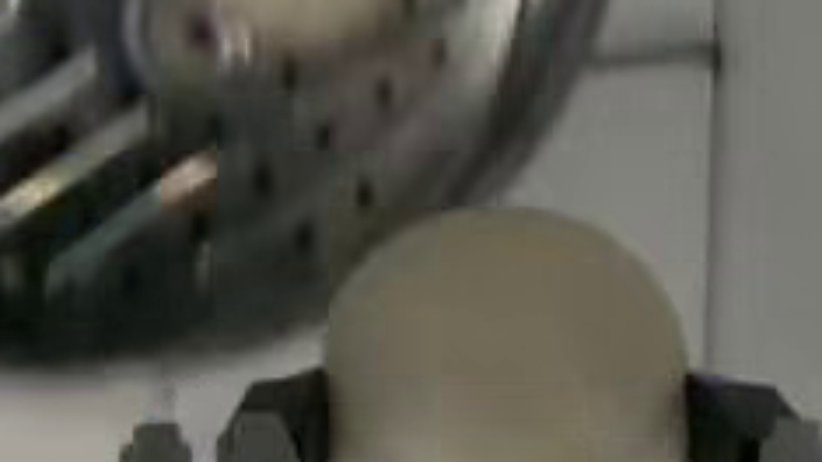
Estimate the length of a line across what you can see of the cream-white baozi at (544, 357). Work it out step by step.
True size ≈ 7.1 cm
Edge pixels: (327, 357), (687, 357)
Size in the image = 687 - 327 = 360 px
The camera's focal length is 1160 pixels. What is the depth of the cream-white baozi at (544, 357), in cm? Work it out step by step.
Distance = focal length · true size / size in the image = 1160 · 7.1 / 360 = 22.9 cm
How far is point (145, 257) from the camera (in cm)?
34.8
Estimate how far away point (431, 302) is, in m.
0.229
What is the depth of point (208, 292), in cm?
34.2
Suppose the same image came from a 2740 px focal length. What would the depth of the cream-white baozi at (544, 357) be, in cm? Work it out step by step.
Distance = focal length · true size / size in the image = 2740 · 7.1 / 360 = 54.0 cm
